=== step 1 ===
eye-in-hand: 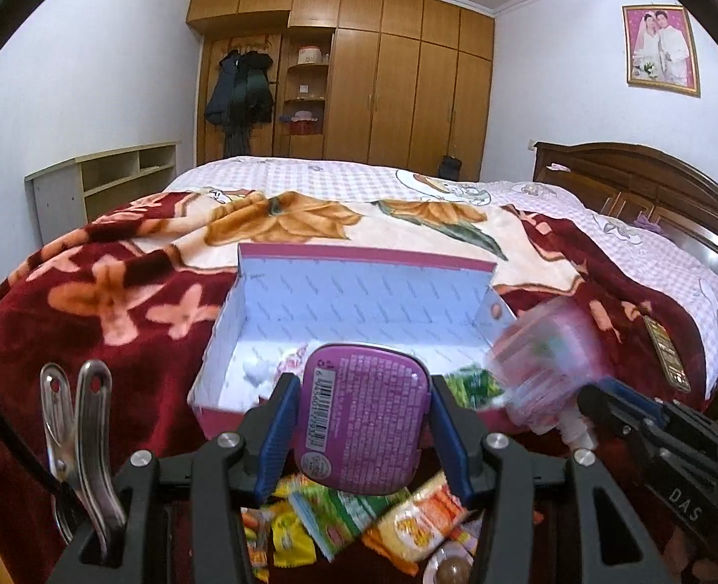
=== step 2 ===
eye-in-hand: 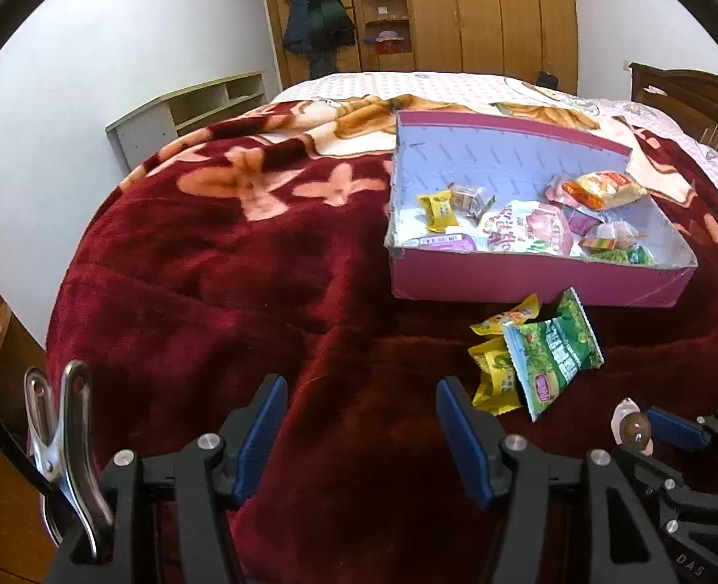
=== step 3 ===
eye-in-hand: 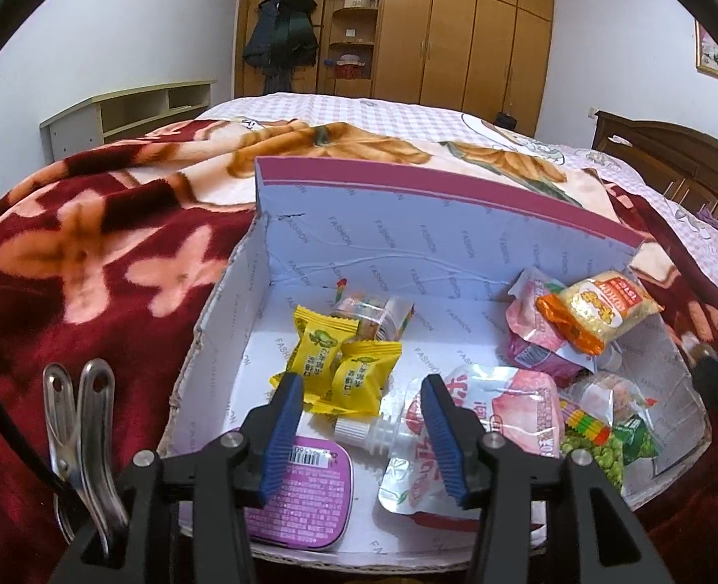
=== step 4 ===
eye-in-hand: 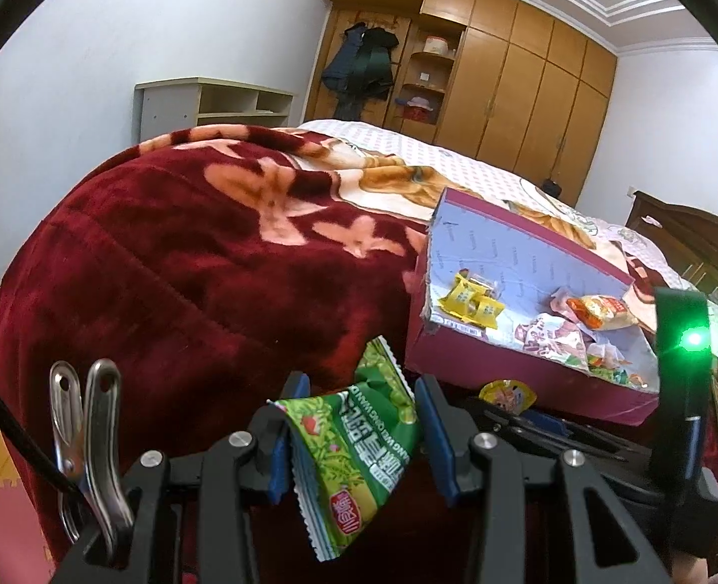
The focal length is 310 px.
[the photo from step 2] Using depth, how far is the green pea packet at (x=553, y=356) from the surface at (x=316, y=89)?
around 39.7 inches
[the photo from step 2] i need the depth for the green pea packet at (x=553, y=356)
around 6.0 inches
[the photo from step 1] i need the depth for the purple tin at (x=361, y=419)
around 4.0 inches
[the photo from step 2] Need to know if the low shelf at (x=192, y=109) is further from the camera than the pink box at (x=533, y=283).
yes
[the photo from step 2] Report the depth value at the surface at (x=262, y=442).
around 3.2 inches
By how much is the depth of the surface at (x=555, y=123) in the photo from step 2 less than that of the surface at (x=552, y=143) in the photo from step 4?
68.2 inches
